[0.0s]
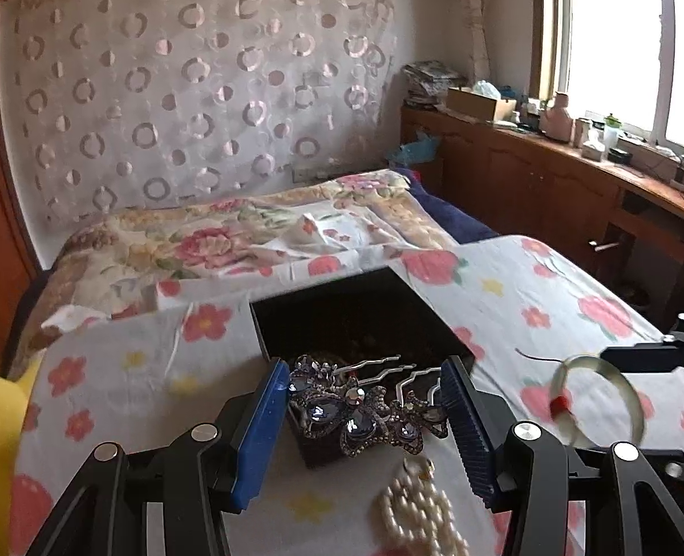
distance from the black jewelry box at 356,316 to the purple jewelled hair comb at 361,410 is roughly 0.20 m
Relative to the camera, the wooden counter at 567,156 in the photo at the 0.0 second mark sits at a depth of 1.15 m.
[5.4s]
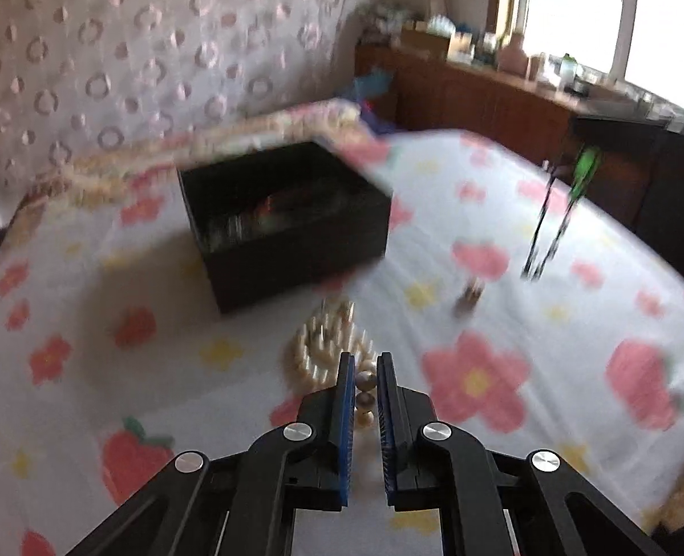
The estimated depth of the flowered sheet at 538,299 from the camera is 0.23 m.
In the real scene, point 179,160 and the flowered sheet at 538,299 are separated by 1.15 m, point to point.
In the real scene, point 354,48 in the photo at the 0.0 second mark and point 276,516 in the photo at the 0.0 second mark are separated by 2.17 m, point to point.
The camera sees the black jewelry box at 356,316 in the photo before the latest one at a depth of 0.31 m.
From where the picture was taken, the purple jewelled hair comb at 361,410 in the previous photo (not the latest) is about 0.12 m away.
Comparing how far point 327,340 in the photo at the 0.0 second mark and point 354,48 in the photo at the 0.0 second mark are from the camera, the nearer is point 327,340 in the photo at the 0.0 second mark.
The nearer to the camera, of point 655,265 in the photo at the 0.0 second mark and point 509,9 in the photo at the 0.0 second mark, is point 655,265 in the photo at the 0.0 second mark.
